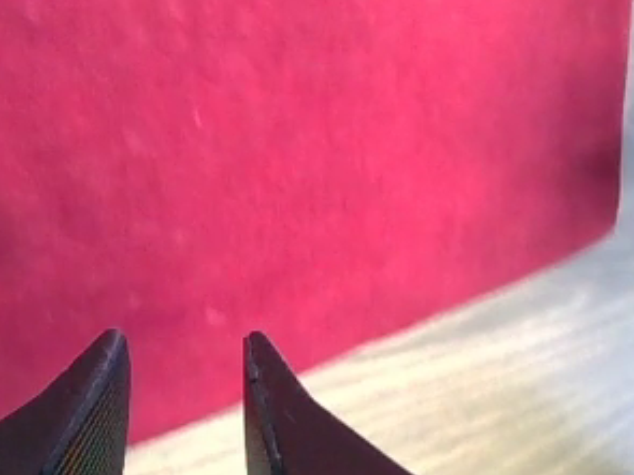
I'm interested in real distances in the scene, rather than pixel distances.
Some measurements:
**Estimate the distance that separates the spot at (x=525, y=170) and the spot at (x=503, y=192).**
0.012 meters

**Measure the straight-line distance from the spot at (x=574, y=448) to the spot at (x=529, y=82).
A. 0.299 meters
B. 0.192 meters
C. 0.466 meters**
B.

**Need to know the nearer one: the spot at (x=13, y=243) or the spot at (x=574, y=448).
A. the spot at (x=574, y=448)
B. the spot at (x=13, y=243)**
B.

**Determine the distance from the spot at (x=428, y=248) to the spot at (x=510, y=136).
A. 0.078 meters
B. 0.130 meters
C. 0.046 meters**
C.

